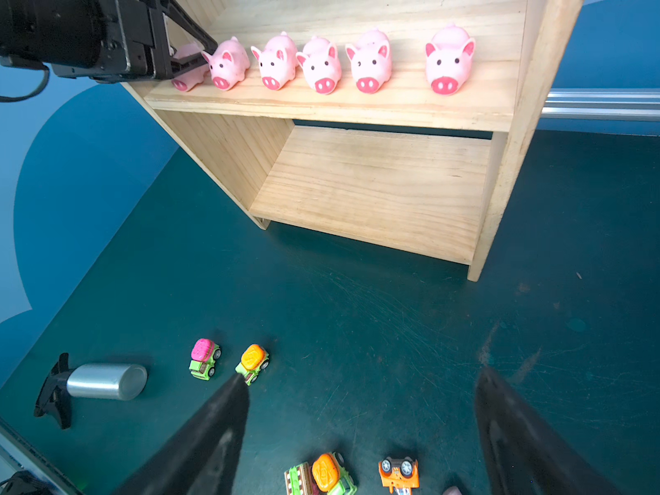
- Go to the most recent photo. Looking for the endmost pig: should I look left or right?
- right
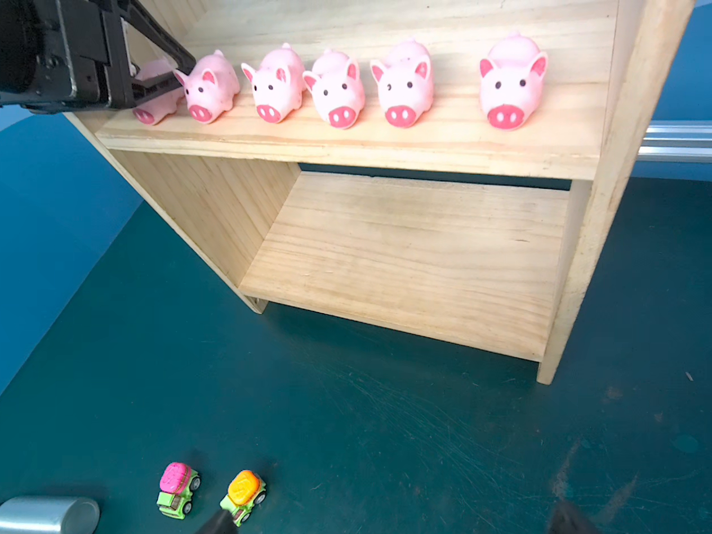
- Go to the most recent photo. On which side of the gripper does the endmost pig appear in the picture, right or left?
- right
